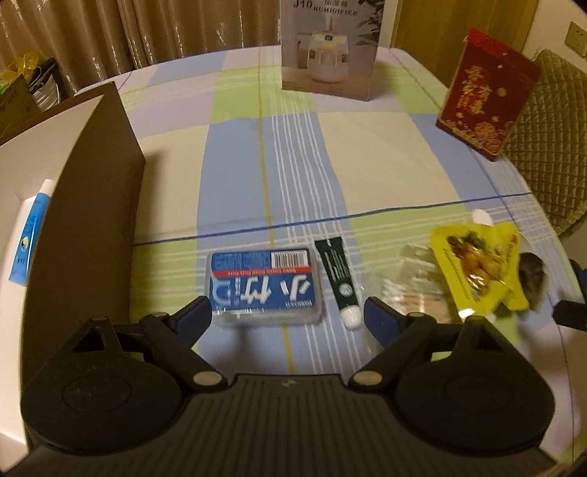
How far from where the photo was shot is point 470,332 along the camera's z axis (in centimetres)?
7.4

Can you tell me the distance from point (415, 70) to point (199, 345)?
1.933 ft

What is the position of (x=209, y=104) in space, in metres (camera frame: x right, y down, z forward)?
(-0.115, -0.187, 0.349)

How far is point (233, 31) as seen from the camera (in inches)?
40.68

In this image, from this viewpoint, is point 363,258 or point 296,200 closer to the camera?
point 363,258

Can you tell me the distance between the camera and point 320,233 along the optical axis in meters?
0.243

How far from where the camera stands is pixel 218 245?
0.234 m

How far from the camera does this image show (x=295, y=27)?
0.281 m

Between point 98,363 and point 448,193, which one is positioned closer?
point 98,363

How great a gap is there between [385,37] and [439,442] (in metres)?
0.733

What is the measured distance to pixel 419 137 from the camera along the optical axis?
324 mm

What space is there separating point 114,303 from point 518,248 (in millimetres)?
348

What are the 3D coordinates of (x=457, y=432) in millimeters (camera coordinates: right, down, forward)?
(34, 40, 37)

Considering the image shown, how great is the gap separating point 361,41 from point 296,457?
390 millimetres

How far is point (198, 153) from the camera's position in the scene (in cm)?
29.5

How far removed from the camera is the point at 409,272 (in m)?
0.203

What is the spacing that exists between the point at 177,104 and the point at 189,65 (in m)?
0.154

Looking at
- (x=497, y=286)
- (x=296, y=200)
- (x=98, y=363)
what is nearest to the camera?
(x=98, y=363)

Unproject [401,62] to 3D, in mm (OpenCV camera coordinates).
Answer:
(233, -361, 459)

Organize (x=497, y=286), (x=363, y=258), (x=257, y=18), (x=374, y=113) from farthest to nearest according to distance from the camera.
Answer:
(x=257, y=18) > (x=374, y=113) > (x=363, y=258) > (x=497, y=286)

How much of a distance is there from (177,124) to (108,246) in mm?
213

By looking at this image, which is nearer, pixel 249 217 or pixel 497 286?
pixel 497 286

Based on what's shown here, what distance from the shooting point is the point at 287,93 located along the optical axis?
1.194 ft
